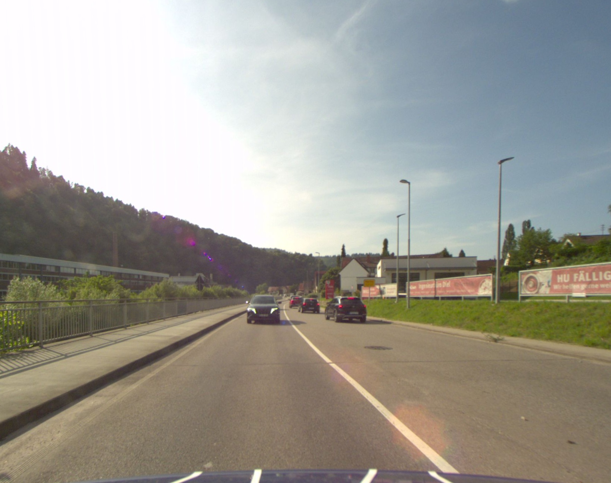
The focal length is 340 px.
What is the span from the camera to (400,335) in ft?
29.1

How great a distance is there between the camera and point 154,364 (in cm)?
742

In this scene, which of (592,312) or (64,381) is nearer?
(64,381)

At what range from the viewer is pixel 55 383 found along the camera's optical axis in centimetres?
496

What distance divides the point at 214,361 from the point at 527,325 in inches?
363

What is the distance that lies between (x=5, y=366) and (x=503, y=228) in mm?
17480

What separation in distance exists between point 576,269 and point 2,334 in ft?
56.5

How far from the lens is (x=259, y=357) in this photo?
876 cm

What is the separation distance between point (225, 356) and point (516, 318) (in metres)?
9.69

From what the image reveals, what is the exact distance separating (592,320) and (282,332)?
8.39 m

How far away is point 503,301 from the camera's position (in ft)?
45.2

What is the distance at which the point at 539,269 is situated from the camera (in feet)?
46.3

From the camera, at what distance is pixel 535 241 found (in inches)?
3250

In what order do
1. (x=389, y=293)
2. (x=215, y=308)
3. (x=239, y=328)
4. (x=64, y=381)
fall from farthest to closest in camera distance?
(x=215, y=308)
(x=389, y=293)
(x=239, y=328)
(x=64, y=381)

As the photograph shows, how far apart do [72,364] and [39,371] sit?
71cm

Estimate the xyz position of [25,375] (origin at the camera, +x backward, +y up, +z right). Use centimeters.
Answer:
(-526, -240, -514)

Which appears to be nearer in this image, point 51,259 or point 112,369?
point 112,369

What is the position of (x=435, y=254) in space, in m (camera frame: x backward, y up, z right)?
(-51.47, -2.19, 17.73)

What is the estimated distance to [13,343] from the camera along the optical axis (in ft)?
22.0

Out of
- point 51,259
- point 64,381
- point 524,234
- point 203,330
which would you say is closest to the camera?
point 64,381

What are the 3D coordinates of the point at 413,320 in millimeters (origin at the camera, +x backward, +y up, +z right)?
(-12716, -2918, 3823)

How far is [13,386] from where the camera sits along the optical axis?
4599 mm

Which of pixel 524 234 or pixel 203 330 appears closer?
pixel 203 330
